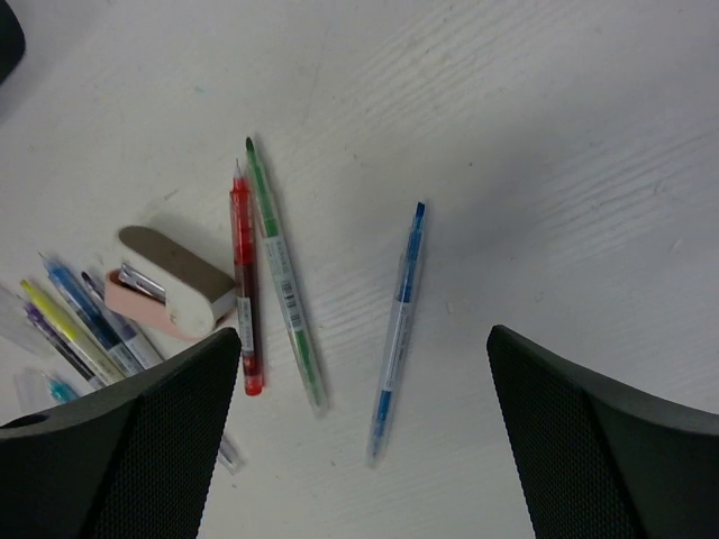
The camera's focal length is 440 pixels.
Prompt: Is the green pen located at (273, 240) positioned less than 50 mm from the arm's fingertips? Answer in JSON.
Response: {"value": false}

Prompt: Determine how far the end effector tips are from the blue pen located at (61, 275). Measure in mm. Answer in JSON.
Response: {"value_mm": 196}

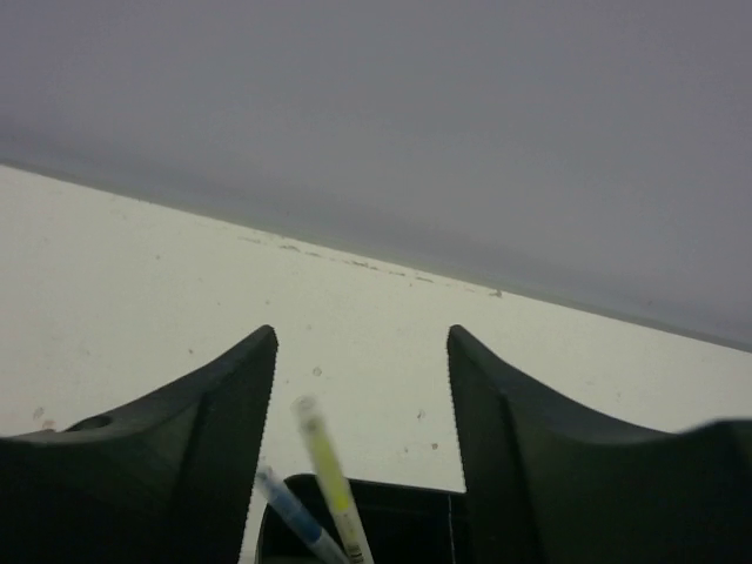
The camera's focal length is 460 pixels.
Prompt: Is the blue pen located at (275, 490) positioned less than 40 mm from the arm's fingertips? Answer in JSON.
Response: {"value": false}

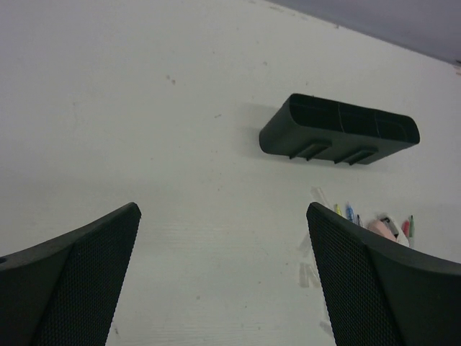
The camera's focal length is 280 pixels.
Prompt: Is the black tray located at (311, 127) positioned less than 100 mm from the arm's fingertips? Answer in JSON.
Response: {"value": false}

